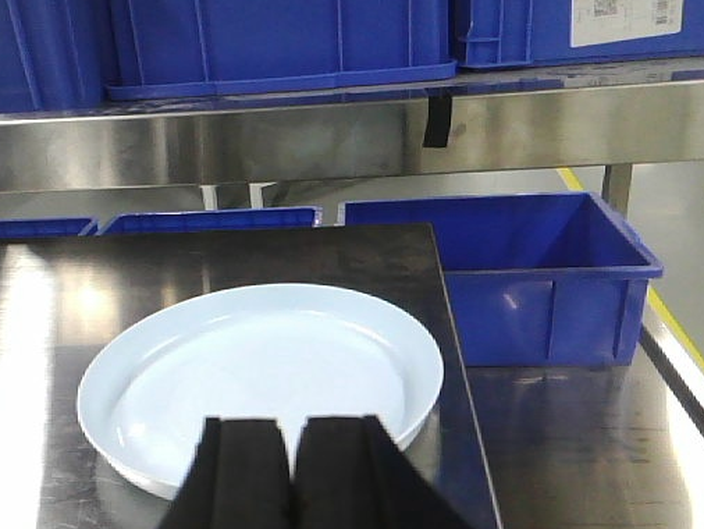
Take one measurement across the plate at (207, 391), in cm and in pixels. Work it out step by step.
Real size ~ 18.2 cm
Opposite edges: (80, 419), (434, 343)
Size in pixels = sqrt((434 - 80)**2 + (419 - 343)**2) = 362 px
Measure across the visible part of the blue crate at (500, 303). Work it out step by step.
Real size ~ 29.5 cm
Opposite edges: (500, 196), (500, 365)
Size in pixels = 365 - 196 = 169 px
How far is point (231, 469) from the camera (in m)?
0.098
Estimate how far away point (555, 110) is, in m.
0.512
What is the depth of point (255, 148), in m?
0.548
